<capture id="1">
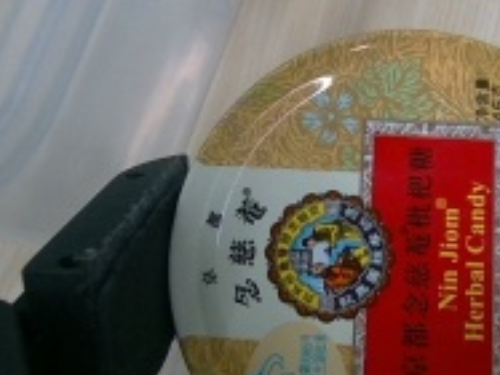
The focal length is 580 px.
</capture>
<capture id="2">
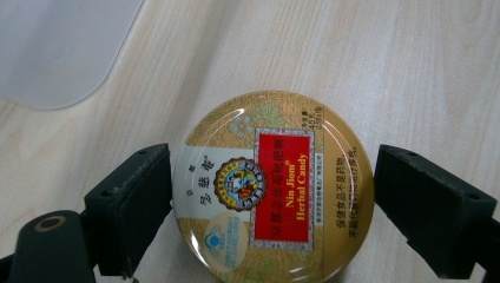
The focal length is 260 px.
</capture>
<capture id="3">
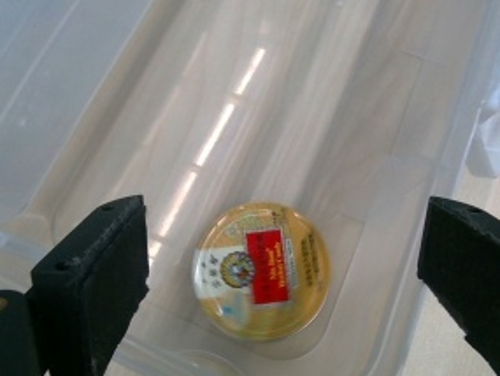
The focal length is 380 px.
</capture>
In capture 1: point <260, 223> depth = 8 centimeters
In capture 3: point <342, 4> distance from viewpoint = 27 centimeters
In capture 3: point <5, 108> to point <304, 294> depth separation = 7 centimeters
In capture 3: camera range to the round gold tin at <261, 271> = 19 centimeters
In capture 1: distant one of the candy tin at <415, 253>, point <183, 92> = Point <183, 92>
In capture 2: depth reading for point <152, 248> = 11 centimeters
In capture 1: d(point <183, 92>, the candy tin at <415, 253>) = 14 centimeters
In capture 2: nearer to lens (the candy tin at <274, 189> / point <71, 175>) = The candy tin at <274, 189>
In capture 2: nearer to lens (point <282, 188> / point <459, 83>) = Point <282, 188>
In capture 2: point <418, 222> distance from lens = 7 centimeters
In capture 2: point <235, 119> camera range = 9 centimeters
